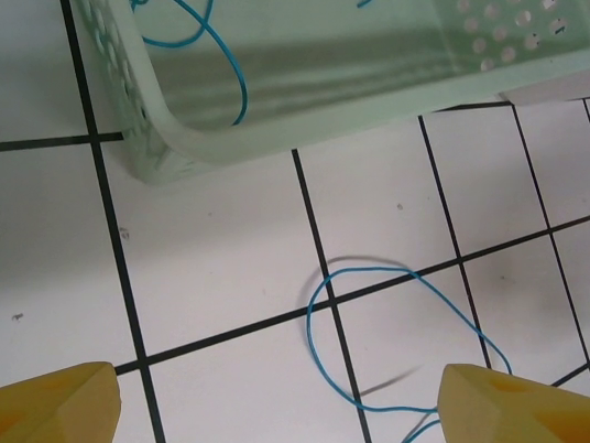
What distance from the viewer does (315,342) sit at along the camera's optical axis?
0.726ft

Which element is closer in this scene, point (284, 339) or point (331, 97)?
point (284, 339)

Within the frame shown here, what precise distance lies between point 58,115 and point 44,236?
0.053 meters

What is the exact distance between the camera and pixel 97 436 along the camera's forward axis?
0.084m

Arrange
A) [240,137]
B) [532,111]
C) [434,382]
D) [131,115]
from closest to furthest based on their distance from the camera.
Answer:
[240,137] → [131,115] → [434,382] → [532,111]

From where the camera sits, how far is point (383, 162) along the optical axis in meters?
0.264

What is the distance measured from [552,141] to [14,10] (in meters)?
0.367

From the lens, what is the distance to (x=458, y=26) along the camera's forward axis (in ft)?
0.997

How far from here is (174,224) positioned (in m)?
0.198

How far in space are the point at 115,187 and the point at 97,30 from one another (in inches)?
2.58

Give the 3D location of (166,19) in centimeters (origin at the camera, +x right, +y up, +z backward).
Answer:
(-6.3, 10.0, -21.2)

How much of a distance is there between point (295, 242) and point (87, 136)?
11.1cm

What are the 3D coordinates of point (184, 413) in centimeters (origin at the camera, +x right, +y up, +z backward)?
(-4.8, -8.3, -18.5)

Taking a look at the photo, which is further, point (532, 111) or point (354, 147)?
point (532, 111)

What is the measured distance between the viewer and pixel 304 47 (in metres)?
0.249

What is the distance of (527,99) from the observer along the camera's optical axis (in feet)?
1.055

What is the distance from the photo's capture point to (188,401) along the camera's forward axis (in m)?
0.186

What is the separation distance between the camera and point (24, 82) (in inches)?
7.00

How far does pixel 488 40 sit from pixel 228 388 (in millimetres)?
267

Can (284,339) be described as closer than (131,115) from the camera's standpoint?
No

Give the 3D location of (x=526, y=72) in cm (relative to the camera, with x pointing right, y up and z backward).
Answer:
(10.8, 7.0, -20.8)

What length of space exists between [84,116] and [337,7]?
0.544ft

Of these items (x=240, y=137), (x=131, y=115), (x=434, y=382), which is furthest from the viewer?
(x=434, y=382)
